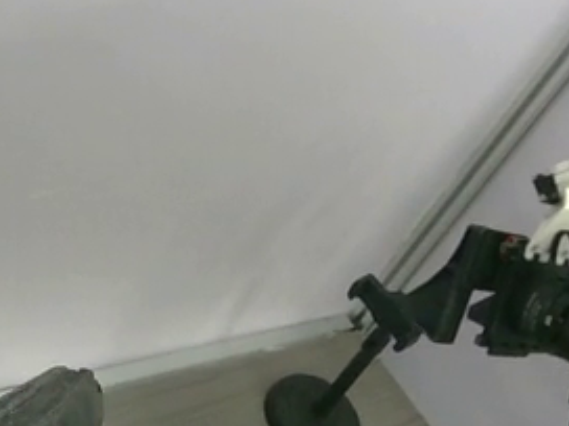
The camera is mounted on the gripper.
The depth of the spot at (151, 180) is 660 millimeters.
The spot at (262, 358) and the spot at (151, 180) sit about 329 millimeters from each other.
The straight-line distance between the spot at (358, 268) and the spot at (448, 186) is 148 millimeters.
The distance from the camera to the spot at (59, 293) is 703 millimeters.
